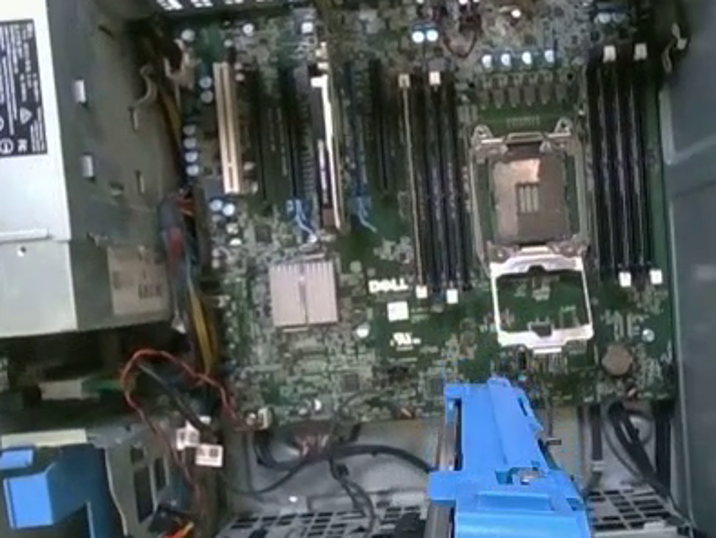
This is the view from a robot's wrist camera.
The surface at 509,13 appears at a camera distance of 49 cm.
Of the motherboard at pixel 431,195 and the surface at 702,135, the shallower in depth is the surface at 702,135.
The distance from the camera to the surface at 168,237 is 44 cm.
